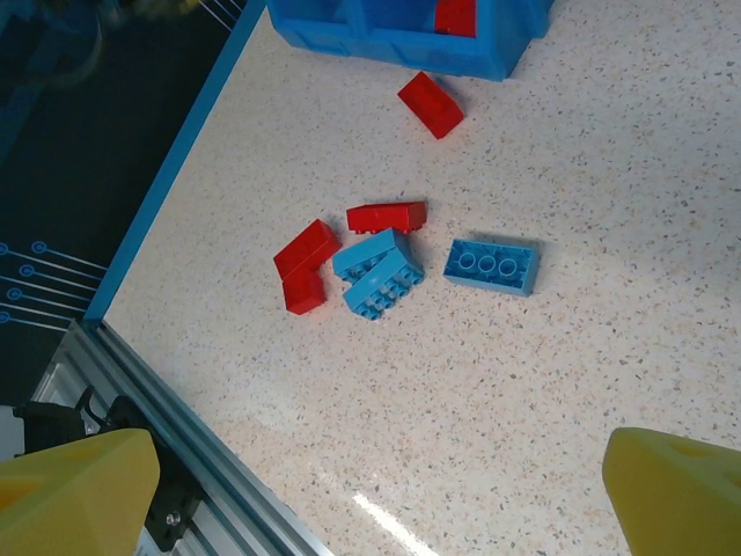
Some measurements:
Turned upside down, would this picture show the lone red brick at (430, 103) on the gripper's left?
yes
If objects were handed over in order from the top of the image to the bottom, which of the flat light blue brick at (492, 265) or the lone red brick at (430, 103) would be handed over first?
the lone red brick
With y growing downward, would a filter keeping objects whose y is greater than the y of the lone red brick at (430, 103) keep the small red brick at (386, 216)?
yes
